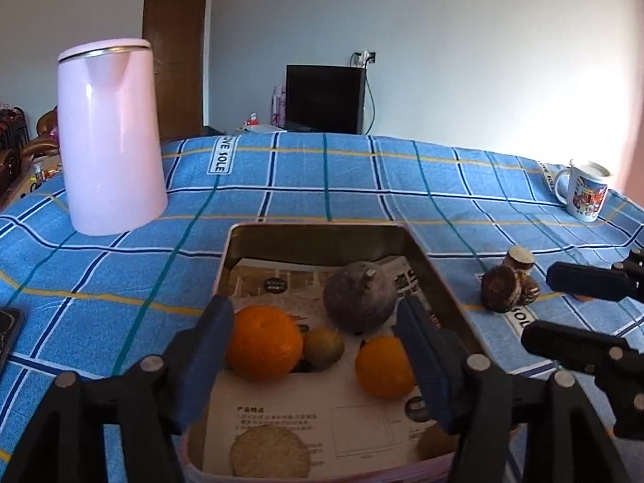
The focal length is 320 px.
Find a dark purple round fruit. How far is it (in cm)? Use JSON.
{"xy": [360, 296], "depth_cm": 19.1}
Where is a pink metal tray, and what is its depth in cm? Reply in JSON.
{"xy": [318, 234], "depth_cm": 26.5}
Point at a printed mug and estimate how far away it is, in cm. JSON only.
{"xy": [581, 190], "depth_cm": 41.7}
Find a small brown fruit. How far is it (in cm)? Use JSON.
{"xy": [323, 347], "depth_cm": 17.5}
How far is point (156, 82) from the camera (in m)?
3.53
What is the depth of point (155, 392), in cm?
6.5
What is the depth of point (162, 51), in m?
3.39
